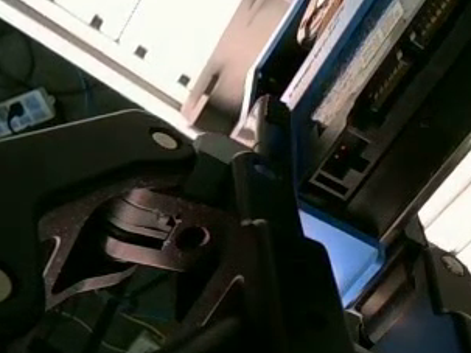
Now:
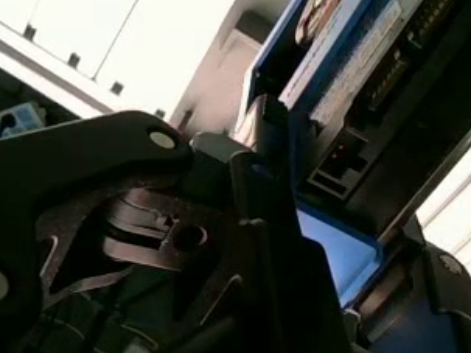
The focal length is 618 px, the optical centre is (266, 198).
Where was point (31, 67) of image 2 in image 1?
[52, 29]
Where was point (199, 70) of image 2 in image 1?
[227, 31]
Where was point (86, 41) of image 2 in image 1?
[109, 2]
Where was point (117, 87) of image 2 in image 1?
[141, 51]
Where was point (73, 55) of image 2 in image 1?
[96, 17]
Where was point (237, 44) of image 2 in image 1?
[269, 0]
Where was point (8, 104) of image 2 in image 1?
[16, 92]
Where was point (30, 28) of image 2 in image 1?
out of view
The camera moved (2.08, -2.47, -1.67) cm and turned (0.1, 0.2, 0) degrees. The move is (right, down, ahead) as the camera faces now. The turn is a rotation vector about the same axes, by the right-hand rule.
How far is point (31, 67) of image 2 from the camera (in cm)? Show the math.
Same point in image 1: (52, 29)
Lens distortion: small
Corrected for the turn = (52, 29) rotated by (-0.1, -0.2, 0) degrees = (50, 30)
Disparity in y = 30 − 67 = -37 px
Pixels from centre = 30 − 198 = -168 px
Depth = (focal length × move down − pixels from centre × move ahead) ÷ disparity = (618 × (-2.47) − (-168) × (-1.67)) ÷ (-37) = (-1526.46 − 280.56) ÷ (-37) = -1807.02 ÷ (-37) = 48.8 cm
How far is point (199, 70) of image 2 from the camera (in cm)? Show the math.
Same point in image 1: (227, 31)
Lens distortion: small
Corrected for the turn = (227, 31) rotated by (-0.1, -0.2, 0) degrees = (225, 32)
Disparity in y = 32 − 70 = -38 px
Pixels from centre = 32 − 198 = -166 px
Depth = (focal length × move down − pixels from centre × move ahead) ÷ disparity = (618 × (-2.47) − (-166) × (-1.67)) ÷ (-38) = (-1526.46 − 277.22) ÷ (-38) = -1803.68 ÷ (-38) = 47.5 cm
